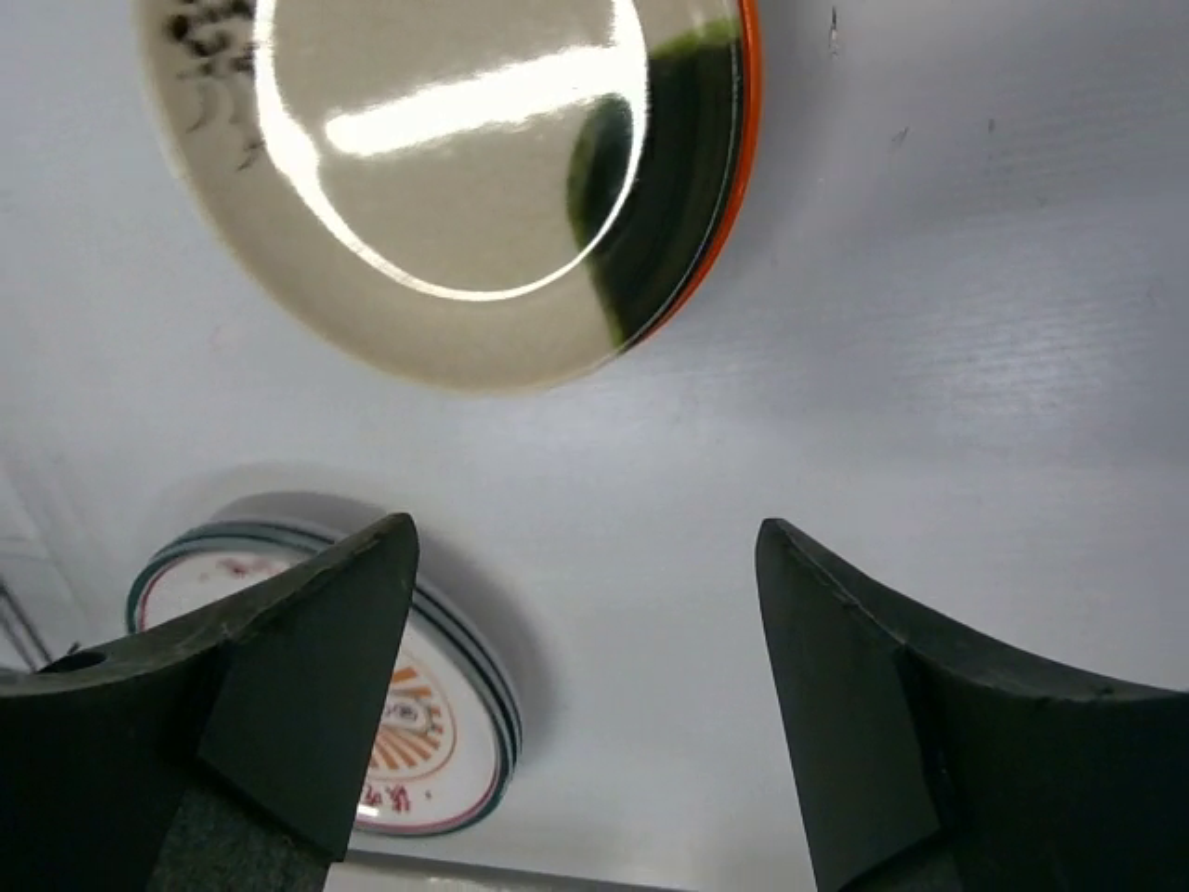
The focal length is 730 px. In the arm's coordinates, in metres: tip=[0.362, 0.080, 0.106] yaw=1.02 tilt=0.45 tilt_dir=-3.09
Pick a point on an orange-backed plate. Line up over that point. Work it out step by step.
Orange-backed plate: at (485, 190)
Where the gripper would land: (671, 370)
Error right in the picture ≈ -0.053 m
Error up in the picture ≈ 0.052 m
Picture right, in the arm's axes = (cos(yaw), sin(yaw)) = (cos(1.02), sin(1.02)) = (0.523, 0.852)
Picture up, in the arm's axes = (-sin(yaw), cos(yaw)) = (-0.852, 0.523)
Move = error right × picture right + error up × picture up = -0.053 × (0.523, 0.852) + 0.052 × (-0.852, 0.523) = (-0.072, -0.018) m
New position = tip + move = (0.362, 0.080) + (-0.072, -0.018) = (0.290, 0.062) m
Length of the move = √((-0.072)² + (-0.018)²) = 0.074 m
Already lined up (within 0.02 m)? 0.074 ≥ 0.02, so no
